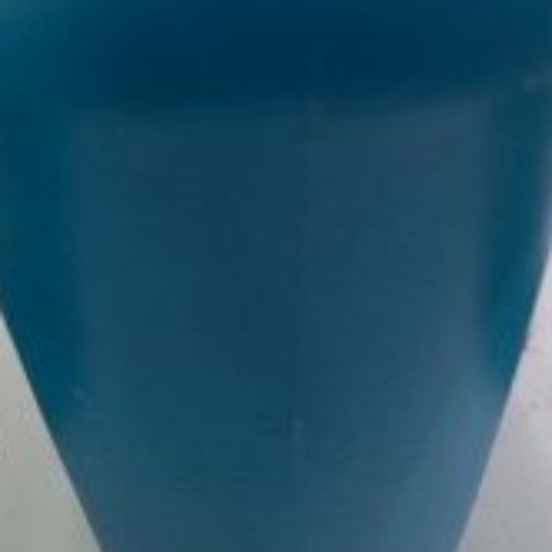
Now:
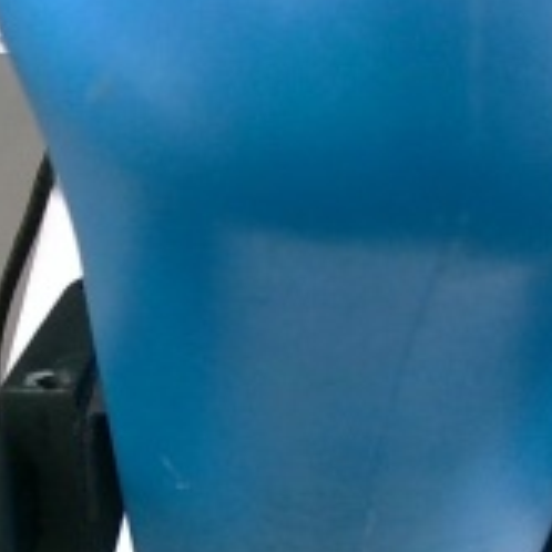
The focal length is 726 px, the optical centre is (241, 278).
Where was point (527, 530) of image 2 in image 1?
on the gripper
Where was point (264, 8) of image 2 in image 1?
out of view
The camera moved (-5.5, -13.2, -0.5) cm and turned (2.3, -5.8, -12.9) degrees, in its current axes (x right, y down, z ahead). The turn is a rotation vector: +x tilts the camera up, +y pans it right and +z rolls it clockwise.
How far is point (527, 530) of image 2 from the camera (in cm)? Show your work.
In image 1: it moves with the camera, so can't triangulate
Depth ≈ 7.4 cm
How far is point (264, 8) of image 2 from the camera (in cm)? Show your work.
In image 1: out of view, so can't triangulate
Depth ≈ 3.8 cm
